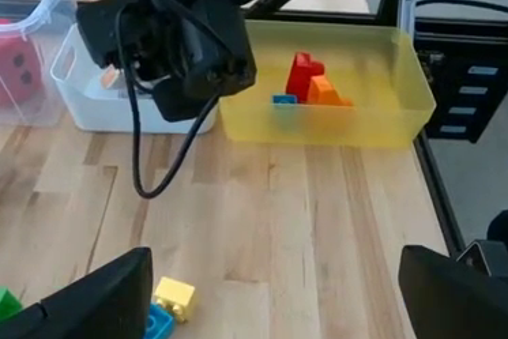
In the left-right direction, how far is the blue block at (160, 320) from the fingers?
It's 8.0 centimetres left.
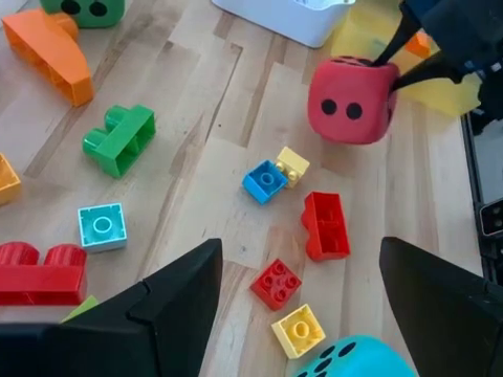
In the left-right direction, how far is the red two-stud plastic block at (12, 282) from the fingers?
It's 18.3 centimetres left.
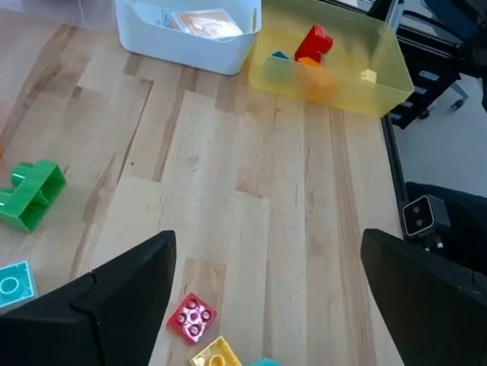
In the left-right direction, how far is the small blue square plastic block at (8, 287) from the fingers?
It's 20.0 centimetres left.
